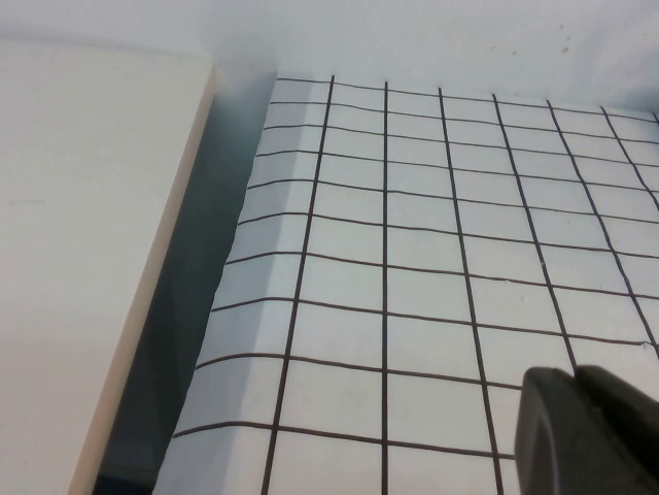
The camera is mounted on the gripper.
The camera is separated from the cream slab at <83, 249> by 37.6 cm.
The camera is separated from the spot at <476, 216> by 46.8 cm.
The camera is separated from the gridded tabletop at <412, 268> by 41.5 cm.
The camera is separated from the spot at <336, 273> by 40.0 cm.
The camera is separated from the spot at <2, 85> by 51.1 cm.
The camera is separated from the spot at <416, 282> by 40.6 cm.
